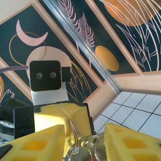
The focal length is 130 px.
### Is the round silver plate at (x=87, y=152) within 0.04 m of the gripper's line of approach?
yes

